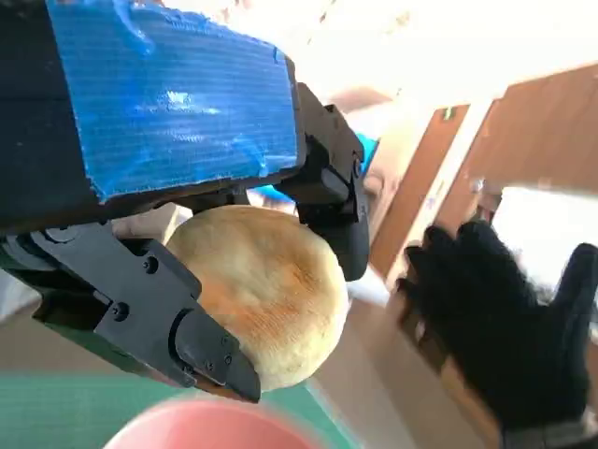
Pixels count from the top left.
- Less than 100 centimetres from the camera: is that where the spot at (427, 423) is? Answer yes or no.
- no
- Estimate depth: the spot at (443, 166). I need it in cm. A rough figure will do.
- 338 centimetres
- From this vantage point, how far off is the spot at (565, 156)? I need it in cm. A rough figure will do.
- 227 centimetres
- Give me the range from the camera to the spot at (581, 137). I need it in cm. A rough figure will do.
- 222 centimetres
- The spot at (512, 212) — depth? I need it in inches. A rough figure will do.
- 101 inches
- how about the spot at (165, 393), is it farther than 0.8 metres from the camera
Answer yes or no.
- no
